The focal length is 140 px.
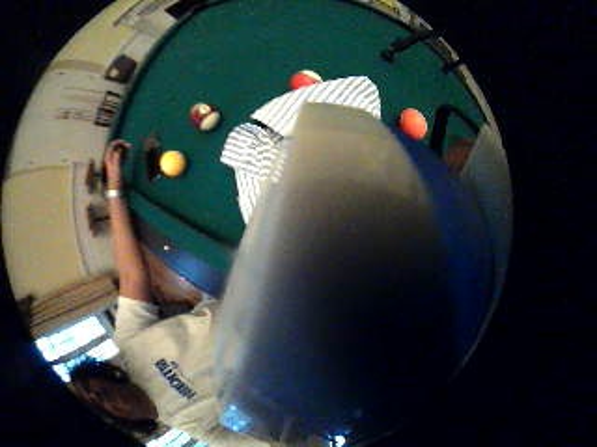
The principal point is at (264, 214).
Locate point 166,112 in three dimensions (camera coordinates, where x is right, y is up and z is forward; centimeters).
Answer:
(-28.0, 29.0, 30.5)

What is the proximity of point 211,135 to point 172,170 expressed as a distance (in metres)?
0.11

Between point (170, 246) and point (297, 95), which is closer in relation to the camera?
point (297, 95)

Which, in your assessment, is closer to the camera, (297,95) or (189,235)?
(297,95)

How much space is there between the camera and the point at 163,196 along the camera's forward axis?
33.6 cm

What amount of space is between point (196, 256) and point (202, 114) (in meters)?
0.28

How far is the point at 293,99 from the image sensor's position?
0.578 ft

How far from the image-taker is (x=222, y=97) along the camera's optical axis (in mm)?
253

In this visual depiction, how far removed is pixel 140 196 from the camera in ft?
1.05

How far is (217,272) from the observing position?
0.882ft

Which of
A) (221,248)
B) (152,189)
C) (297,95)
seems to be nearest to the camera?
(297,95)

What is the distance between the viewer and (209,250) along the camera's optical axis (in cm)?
26.3

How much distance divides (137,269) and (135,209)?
6.95 inches

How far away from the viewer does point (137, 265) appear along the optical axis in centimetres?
31.8

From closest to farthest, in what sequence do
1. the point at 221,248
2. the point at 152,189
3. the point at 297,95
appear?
1. the point at 297,95
2. the point at 221,248
3. the point at 152,189

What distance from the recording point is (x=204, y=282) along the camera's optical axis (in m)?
0.28

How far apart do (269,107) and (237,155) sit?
92 millimetres

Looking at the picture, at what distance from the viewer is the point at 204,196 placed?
294mm

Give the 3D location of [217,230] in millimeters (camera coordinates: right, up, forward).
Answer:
(-100, -34, 294)

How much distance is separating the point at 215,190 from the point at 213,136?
116 millimetres

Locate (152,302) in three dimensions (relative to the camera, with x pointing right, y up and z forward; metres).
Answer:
(-0.363, -0.288, 0.338)

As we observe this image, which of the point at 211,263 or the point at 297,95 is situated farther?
the point at 211,263

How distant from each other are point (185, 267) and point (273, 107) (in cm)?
36.3
